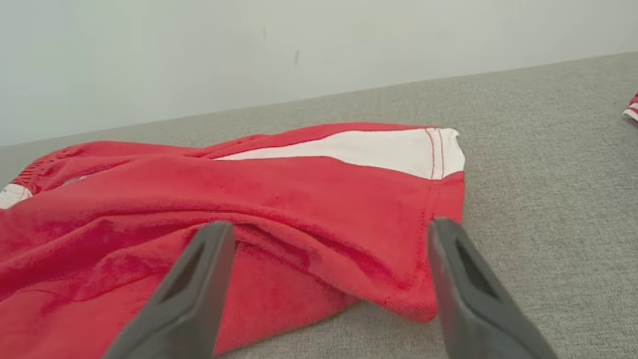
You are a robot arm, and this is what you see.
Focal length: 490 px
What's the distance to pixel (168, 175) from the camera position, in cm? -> 25.7 cm
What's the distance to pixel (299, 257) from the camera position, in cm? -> 20.9 cm
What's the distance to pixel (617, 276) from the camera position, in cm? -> 20.4 cm
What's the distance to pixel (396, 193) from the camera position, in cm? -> 22.9 cm
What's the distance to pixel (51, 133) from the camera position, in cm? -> 73.2 cm
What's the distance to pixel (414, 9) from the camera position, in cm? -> 60.1 cm
